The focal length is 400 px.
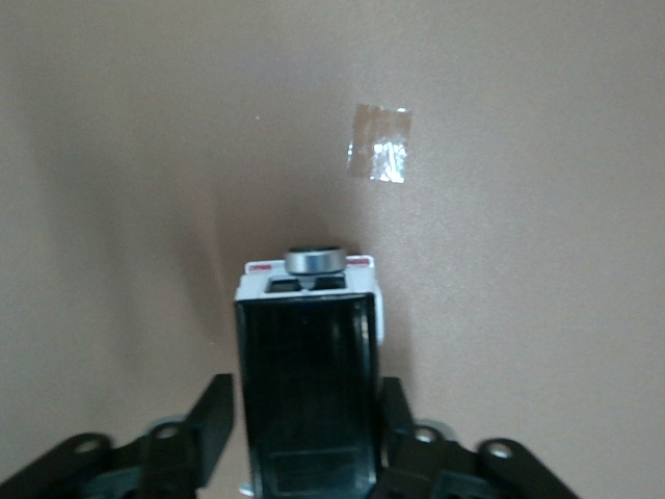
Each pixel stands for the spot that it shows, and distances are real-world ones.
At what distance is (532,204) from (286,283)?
0.114 metres

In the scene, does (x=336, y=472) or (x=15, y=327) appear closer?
(x=336, y=472)

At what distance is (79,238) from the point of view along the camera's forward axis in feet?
0.557

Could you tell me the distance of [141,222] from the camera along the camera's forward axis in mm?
170

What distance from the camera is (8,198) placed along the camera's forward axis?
16.7 centimetres

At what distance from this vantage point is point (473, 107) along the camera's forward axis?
168 millimetres

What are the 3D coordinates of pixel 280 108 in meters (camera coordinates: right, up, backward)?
(-0.023, 0.059, -0.166)

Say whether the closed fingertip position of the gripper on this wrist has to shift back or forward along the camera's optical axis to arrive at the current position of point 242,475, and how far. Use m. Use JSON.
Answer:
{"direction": "forward", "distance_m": 0.019}

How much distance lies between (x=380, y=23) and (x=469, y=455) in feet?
0.525

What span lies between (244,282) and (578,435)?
16.9cm

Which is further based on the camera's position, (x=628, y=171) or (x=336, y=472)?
(x=628, y=171)

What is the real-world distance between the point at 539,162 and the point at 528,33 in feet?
0.174

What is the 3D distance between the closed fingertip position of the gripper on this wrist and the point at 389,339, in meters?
0.043

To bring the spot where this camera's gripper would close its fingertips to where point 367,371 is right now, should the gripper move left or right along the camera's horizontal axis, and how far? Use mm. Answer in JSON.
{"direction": "right", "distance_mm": 21}

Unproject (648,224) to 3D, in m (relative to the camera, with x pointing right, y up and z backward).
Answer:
(0.138, 0.012, -0.175)

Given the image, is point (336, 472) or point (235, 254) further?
point (235, 254)

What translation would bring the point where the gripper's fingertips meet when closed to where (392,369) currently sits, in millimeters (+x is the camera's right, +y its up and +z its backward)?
(36, 7, -15)

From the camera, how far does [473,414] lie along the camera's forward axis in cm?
18.2

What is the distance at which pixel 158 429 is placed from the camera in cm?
11.4

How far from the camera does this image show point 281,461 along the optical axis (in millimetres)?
124

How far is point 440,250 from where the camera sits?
17.4 cm

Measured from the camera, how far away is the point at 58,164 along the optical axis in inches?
6.54

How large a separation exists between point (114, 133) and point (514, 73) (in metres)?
0.168

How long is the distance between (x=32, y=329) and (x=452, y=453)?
0.177m

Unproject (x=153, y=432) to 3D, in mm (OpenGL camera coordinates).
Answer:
(-51, -51, -113)
